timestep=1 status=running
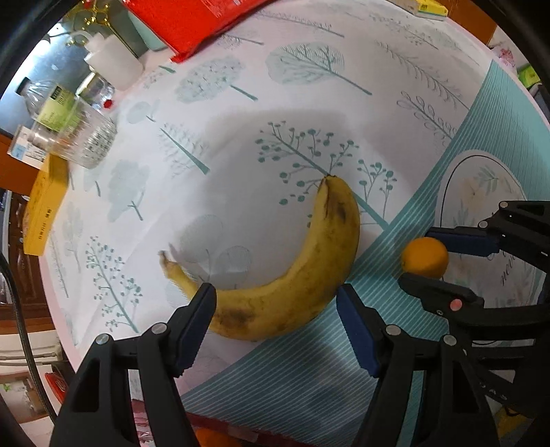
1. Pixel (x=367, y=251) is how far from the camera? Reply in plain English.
0.140 metres from the camera.
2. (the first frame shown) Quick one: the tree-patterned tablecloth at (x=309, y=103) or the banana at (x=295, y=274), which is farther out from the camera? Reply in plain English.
The tree-patterned tablecloth, it's more distant.
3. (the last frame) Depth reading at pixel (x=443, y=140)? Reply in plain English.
Somewhere near 0.139 metres.
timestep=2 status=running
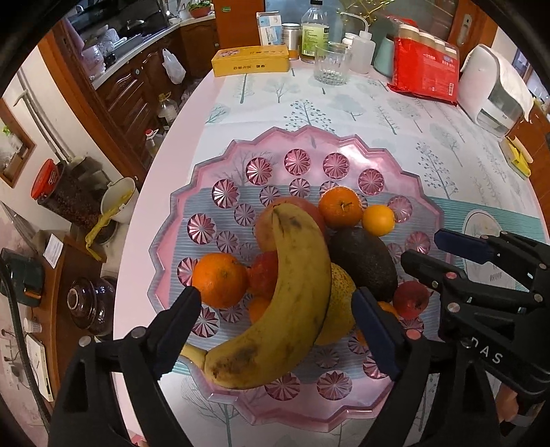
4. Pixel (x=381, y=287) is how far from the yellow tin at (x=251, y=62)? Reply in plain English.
Looks like 0.514 metres.
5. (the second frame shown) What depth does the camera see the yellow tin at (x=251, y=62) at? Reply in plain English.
About 0.373 metres from the camera.
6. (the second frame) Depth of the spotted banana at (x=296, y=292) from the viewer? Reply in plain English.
I'd say 0.111 metres.
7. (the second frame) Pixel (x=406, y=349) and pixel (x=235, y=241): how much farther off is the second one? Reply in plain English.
Something like 0.150 metres.
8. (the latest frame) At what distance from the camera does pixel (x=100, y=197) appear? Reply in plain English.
0.945 metres from the camera.
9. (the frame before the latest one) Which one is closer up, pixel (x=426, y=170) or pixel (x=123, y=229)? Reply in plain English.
It's pixel (x=426, y=170).
